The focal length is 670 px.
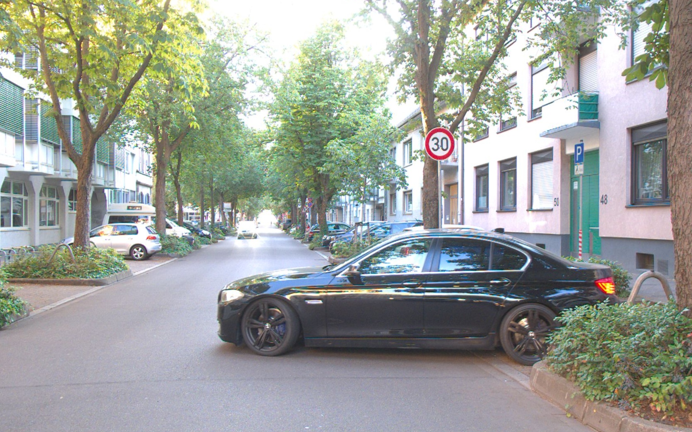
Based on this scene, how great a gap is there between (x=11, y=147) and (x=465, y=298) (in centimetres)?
2286

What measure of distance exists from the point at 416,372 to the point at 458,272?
3.96 ft

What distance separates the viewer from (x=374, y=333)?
7.55 metres

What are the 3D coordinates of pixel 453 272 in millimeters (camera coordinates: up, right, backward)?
(-605, 1218, -7545)

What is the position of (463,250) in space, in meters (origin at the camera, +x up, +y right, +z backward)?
(-0.37, 1.34, -7.60)

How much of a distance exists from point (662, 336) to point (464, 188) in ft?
86.3

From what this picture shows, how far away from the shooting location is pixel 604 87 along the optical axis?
18249 mm

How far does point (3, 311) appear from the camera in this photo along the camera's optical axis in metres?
10.2

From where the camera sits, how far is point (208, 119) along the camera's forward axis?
114 feet

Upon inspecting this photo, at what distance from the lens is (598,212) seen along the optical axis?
1906 centimetres

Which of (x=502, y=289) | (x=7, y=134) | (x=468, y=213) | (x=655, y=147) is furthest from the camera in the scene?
(x=468, y=213)

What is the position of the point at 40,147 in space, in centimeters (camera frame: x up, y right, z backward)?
(272, -1269, -2816)

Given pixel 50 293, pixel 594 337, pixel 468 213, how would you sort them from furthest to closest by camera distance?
pixel 468 213 → pixel 50 293 → pixel 594 337

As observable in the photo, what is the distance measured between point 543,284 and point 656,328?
1.45 m

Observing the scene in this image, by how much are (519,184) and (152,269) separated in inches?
530

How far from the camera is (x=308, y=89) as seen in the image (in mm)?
36624

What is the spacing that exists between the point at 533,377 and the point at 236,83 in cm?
2689

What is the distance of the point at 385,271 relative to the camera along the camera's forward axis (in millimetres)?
9038

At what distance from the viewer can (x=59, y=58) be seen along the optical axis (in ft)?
59.5

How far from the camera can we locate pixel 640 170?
56.0 feet

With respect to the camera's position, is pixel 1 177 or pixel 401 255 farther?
pixel 1 177

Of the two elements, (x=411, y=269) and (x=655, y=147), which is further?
(x=655, y=147)

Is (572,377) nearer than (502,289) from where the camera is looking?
Yes
